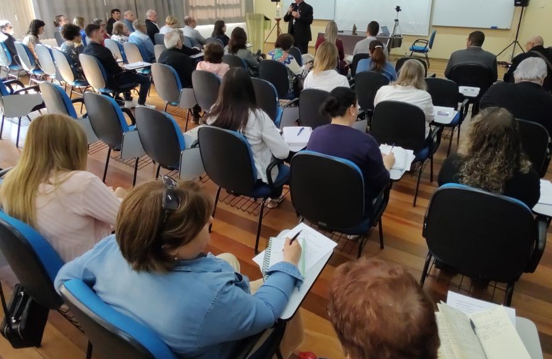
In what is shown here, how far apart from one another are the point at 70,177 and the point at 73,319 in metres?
0.78

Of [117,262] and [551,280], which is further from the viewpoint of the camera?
[551,280]

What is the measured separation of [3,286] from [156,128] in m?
1.26

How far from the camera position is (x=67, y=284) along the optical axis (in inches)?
43.0

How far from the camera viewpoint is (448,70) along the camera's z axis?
4.62 meters

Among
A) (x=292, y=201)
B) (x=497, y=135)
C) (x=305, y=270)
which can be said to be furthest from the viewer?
(x=292, y=201)

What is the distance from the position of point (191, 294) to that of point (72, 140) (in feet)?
3.21

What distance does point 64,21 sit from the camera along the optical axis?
7153mm

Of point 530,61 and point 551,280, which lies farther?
point 530,61

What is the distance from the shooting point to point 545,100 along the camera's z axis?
2.66 m

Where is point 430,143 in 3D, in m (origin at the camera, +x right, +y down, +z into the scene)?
(1.24, -0.29, 3.05)

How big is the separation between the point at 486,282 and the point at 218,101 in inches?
77.7

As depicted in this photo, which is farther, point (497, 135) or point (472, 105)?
point (472, 105)

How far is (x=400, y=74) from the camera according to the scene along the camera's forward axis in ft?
10.4

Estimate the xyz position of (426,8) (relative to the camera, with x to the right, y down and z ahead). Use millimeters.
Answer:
(3665, -4158, 9117)

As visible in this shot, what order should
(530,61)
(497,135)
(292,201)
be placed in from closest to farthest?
(497,135) → (292,201) → (530,61)

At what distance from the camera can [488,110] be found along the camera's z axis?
178cm

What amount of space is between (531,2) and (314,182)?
9.00 meters

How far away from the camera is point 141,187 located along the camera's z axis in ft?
3.71

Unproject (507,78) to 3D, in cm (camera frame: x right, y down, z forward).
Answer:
(278, -121, 446)

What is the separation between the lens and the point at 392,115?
2994 mm

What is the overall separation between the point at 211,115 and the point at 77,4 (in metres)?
7.48

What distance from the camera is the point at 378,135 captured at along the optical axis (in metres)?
3.17
